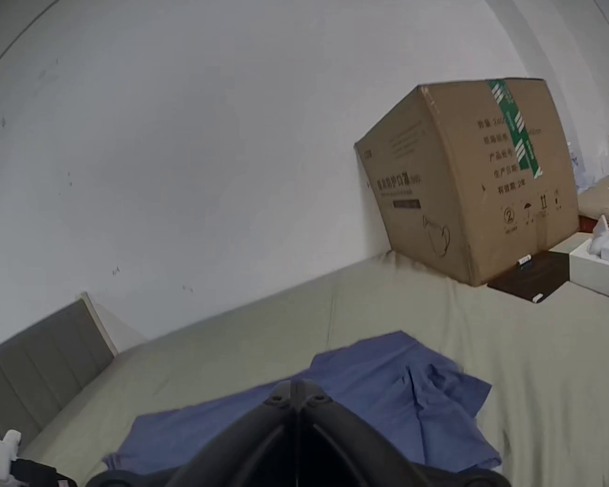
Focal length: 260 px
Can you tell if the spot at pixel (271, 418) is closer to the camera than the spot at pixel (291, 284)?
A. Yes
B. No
A. Yes
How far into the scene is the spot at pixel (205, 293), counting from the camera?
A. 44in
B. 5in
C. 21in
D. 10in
A. 44in
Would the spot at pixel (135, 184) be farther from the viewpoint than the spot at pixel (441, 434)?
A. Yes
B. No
A. Yes
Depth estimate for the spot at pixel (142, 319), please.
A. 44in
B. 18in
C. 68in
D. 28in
A. 44in
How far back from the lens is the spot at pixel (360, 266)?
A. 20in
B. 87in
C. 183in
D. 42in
D. 42in
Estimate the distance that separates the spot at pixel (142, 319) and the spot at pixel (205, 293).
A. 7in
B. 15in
B. 15in
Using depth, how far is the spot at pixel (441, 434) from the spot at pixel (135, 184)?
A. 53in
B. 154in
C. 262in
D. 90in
A. 53in
